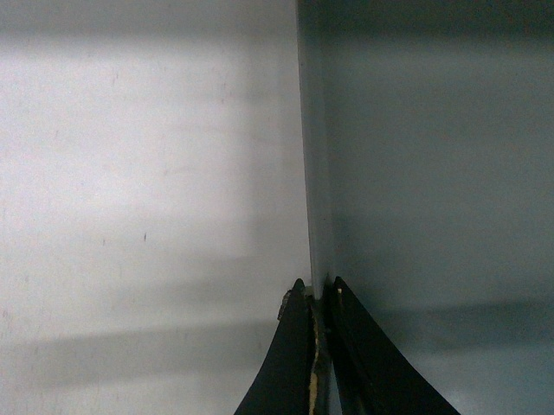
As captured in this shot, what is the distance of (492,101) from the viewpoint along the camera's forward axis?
12.2 centimetres

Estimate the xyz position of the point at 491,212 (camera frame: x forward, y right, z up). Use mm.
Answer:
(112, 66, 1)

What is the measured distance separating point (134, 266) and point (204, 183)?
3.2 cm

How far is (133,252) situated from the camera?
0.103 metres

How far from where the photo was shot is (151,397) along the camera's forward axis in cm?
9.7

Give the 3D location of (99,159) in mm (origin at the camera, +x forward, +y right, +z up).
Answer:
(109, -58, 18)

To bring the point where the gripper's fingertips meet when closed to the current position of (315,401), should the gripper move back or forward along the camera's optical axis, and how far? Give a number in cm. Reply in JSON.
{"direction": "back", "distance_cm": 3.8}

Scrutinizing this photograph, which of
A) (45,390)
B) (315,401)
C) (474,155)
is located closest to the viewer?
(315,401)

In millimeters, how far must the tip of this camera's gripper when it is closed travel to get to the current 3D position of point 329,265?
10

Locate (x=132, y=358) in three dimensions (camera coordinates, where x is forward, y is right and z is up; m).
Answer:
(0.099, -0.043, -0.040)

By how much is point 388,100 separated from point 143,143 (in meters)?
0.081

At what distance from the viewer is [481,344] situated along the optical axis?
103mm

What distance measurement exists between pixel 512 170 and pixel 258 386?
10.7 centimetres

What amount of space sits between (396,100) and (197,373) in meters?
0.105

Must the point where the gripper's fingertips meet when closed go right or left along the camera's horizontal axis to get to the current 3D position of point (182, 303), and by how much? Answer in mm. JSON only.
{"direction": "left", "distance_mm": 38}

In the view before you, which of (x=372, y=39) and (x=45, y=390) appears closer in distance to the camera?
(x=45, y=390)

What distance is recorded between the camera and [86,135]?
11.1 centimetres

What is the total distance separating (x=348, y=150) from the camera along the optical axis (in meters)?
0.112

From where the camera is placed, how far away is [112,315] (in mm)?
100

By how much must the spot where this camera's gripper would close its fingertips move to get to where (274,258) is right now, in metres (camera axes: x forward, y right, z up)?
(0.005, -0.012, 0.010)

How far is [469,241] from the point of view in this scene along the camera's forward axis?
0.109 m

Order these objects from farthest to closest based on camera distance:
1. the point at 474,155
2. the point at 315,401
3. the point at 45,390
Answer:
the point at 474,155 > the point at 45,390 > the point at 315,401

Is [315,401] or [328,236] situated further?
[328,236]

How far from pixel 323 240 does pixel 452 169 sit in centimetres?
4.9

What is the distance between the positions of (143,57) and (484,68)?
0.118 m

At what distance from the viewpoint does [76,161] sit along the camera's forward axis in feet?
0.356
